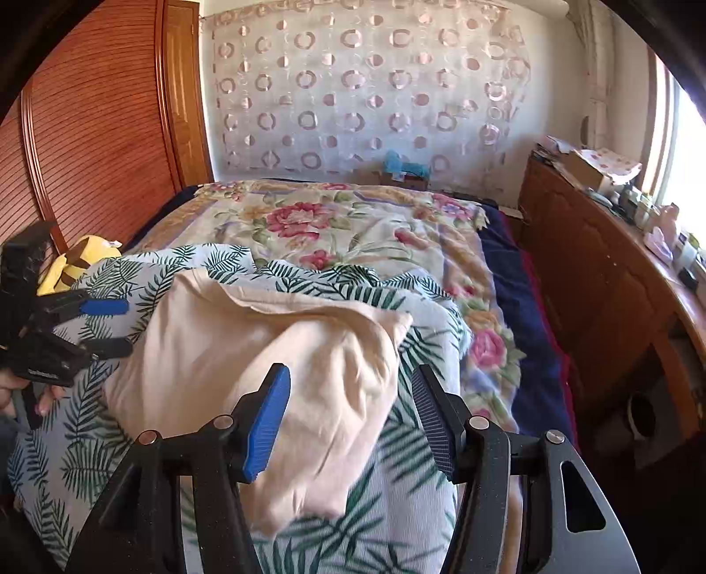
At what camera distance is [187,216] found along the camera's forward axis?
986 millimetres

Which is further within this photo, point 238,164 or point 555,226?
point 238,164

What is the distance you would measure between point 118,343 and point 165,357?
5.1cm

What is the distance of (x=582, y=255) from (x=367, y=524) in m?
1.452

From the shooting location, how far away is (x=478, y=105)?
1323 millimetres

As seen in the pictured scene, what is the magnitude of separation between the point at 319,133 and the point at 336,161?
0.249 metres

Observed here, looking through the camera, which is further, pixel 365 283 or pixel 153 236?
pixel 153 236

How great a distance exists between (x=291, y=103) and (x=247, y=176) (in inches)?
28.26

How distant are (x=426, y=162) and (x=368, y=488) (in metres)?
1.950

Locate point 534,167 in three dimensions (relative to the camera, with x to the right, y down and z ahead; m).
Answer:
(1.239, -0.913, 1.420)

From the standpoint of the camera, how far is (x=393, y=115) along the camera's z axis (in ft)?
5.053

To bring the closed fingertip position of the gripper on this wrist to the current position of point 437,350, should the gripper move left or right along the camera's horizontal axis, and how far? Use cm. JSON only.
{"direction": "right", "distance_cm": 8.7}

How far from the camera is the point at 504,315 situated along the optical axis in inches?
26.97

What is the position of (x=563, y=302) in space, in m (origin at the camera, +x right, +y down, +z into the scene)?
(1.117, 0.001, 1.159)

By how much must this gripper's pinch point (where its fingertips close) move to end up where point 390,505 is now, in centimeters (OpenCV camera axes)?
(2.7, 11.6, 3.6)

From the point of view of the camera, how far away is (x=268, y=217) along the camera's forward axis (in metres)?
1.040

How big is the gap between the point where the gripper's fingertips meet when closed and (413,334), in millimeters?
172

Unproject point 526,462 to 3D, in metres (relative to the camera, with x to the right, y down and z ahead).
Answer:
(0.053, 0.048, 0.061)

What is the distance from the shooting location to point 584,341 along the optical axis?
94.8 cm

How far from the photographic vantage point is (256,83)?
4.739 ft

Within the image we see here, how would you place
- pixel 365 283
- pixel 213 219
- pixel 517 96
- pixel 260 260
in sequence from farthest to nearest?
pixel 517 96
pixel 213 219
pixel 260 260
pixel 365 283

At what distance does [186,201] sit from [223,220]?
325mm

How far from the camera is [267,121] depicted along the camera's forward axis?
1659 mm

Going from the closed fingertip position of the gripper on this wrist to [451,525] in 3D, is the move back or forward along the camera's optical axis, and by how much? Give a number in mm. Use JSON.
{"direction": "forward", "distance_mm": 24}

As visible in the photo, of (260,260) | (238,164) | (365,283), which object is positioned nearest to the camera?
(365,283)

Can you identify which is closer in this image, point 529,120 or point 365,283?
point 365,283

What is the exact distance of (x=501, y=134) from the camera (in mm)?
1416
